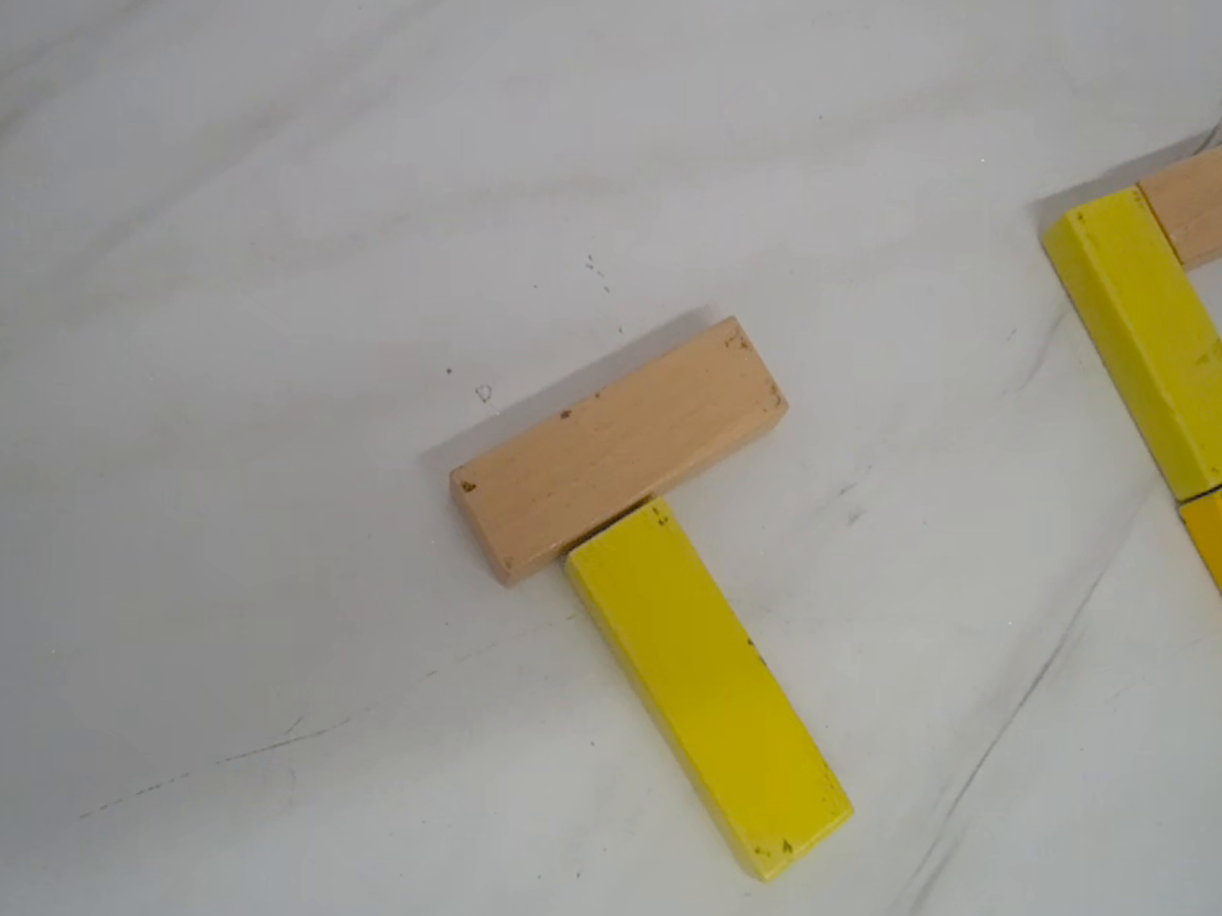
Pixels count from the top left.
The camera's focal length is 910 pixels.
[request] How long is the yellow plank near column 708, row 692 please?
[reply] 8.9 cm.
[request] Estimate, in the real 3D scene, the distance from the yellow plank near column 708, row 692 to the beige plank near column 616, row 451.
[reply] 6.2 cm.
[request] distance from camera to the yellow plank near column 708, row 692?
[reply] 22.5 cm.
[request] will need to grip the beige plank near column 616, row 451, how wide is it
[reply] 3.0 cm.
[request] Do you know how wide the yellow plank near column 708, row 692 is?
[reply] 3.0 cm.
[request] What is the real-world size of the beige plank near column 616, row 451 at its longest?
[reply] 8.9 cm.
